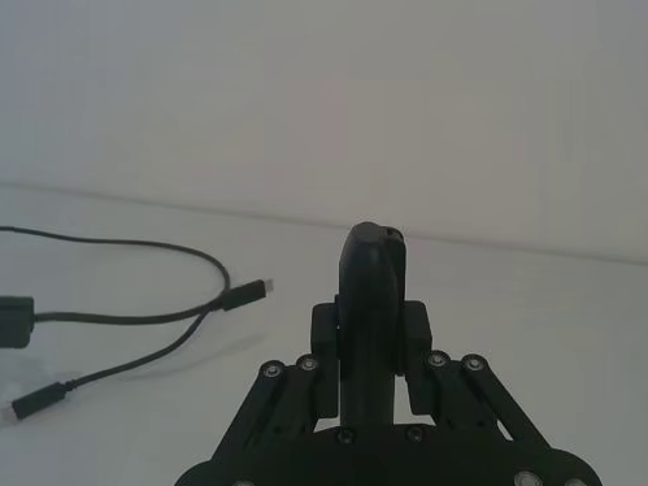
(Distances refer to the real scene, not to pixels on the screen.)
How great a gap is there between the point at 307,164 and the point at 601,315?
33.1 cm

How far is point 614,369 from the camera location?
13.13 inches

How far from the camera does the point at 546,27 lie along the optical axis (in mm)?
433

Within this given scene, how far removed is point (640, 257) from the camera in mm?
510

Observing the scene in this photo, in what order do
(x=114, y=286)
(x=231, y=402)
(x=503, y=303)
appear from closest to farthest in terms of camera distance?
(x=231, y=402)
(x=503, y=303)
(x=114, y=286)

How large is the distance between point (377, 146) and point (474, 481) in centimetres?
46.0

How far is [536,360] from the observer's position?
341 millimetres

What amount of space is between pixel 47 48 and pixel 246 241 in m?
0.324

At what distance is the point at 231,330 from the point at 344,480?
296 mm

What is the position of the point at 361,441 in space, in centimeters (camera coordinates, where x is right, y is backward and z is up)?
(0.8, -11.3, -4.3)

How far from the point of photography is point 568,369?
0.333 meters

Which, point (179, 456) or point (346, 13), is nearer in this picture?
point (179, 456)

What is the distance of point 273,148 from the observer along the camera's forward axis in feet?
1.876

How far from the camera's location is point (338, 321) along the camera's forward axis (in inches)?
6.38

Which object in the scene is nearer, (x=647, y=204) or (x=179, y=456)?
(x=179, y=456)

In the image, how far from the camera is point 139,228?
1.888ft

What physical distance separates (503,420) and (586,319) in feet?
0.974

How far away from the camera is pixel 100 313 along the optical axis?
0.426 m

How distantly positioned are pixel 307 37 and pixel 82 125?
0.312 m

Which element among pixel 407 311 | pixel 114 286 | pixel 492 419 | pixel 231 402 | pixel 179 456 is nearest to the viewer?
pixel 492 419

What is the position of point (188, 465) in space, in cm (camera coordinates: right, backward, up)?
(-7.2, -28.0, -11.9)

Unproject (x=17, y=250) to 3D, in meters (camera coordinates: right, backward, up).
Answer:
(-0.309, -0.527, -0.007)

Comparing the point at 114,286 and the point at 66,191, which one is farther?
the point at 66,191
